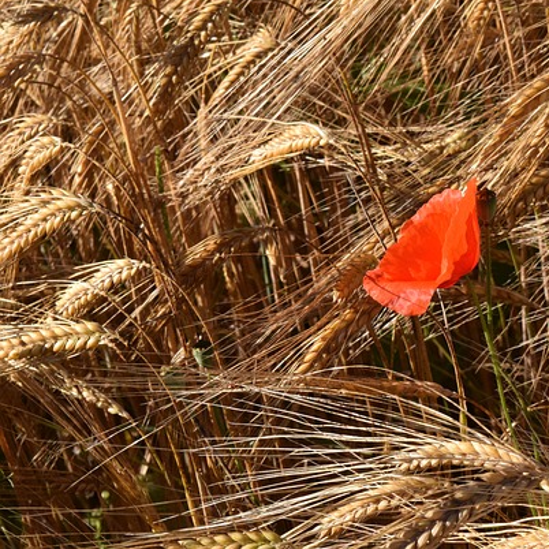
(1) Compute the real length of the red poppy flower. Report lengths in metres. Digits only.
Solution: 0.069
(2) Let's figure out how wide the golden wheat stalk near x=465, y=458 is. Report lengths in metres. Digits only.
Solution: 0.010
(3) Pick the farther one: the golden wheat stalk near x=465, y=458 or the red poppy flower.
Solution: red poppy flower
